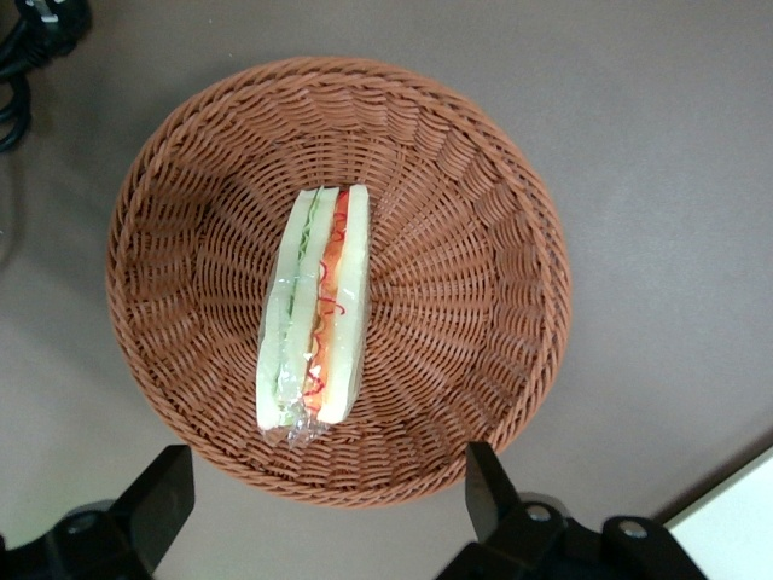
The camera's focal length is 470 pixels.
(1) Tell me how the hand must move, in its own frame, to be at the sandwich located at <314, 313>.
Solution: Left: 2.7 centimeters / up: 2.8 centimeters / forward: 9.2 centimeters.
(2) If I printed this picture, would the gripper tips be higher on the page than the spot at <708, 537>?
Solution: Yes.
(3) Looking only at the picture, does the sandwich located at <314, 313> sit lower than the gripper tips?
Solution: No.
